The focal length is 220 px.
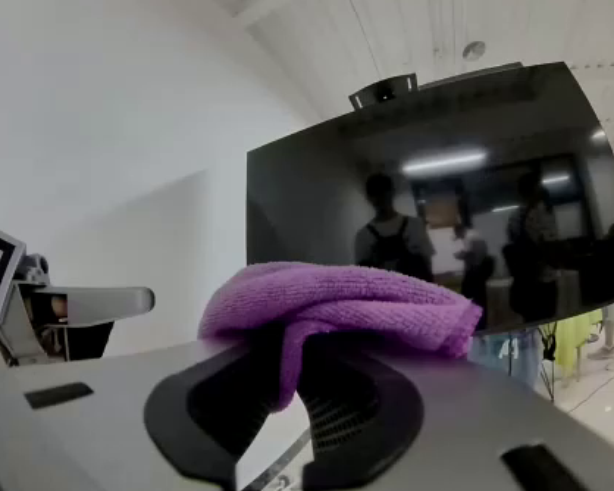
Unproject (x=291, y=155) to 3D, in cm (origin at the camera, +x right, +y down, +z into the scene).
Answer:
(-5.1, -30.6, 70.5)

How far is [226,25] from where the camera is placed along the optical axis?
848 mm

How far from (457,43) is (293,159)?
77.29 inches

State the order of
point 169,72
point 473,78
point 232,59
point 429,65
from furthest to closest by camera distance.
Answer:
point 429,65 > point 232,59 > point 169,72 > point 473,78

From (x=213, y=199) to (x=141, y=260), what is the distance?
15.23 inches

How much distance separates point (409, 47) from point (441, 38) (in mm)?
290

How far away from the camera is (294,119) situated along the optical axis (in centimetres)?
158.6

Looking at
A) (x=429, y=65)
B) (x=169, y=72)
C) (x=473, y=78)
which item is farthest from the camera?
(x=429, y=65)

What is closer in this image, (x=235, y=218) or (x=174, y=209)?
(x=174, y=209)

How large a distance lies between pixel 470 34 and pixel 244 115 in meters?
1.967

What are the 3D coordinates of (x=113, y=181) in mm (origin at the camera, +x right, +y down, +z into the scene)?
(-555, -162, 486)

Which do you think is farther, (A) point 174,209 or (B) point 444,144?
(A) point 174,209

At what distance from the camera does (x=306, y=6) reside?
97.5 centimetres

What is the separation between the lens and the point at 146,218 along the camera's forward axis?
594mm

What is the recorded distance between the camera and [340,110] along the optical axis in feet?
7.149

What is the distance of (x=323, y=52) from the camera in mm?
1382

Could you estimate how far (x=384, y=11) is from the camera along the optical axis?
99.7 centimetres

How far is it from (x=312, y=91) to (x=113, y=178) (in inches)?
78.87

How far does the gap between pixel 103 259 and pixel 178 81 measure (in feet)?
2.363

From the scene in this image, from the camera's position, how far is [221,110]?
2.867 ft

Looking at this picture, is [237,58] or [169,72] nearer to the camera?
[169,72]

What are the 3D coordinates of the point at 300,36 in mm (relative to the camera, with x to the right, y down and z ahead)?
(-29, -1561, 1212)

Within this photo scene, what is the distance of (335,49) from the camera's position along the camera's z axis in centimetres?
135.9
